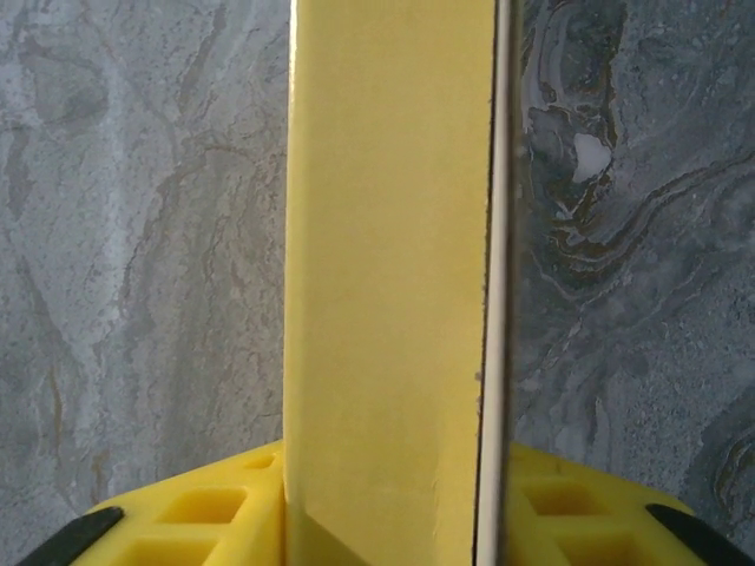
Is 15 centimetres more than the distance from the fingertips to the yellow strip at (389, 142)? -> yes
